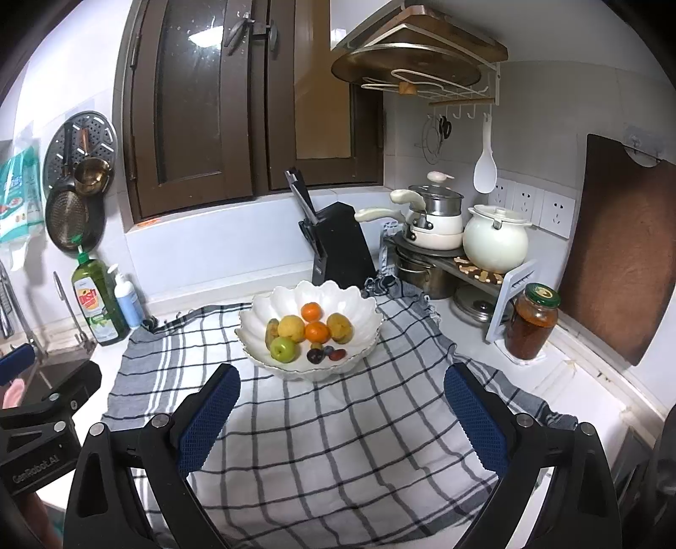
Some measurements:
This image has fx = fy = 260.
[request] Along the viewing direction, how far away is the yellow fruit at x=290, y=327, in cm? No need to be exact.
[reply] The depth is 49 centimetres.
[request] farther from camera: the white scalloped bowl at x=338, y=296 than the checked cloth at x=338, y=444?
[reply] Yes.
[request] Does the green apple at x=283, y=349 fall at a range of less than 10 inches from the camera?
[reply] No.
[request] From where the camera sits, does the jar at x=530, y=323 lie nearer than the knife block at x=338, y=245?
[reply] Yes.
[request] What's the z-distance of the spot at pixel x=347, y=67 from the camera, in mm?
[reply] Around 395 millimetres.
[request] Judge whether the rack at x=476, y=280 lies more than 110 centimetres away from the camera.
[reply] No.
